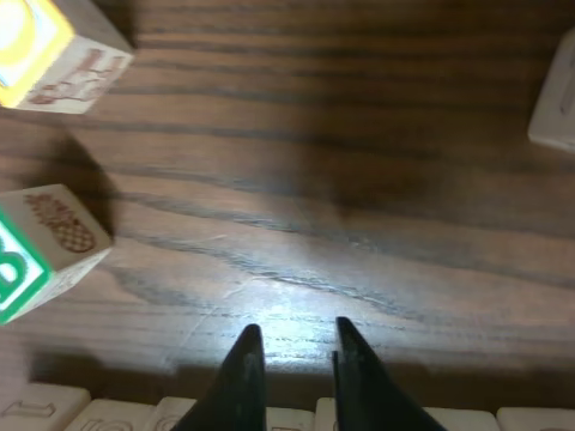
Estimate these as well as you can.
Operator: Determine whether the cube located at column 29, row 243 is within 4 centimetres of the end-effector fingertips.
[A] Yes [B] No
Robot: [B]
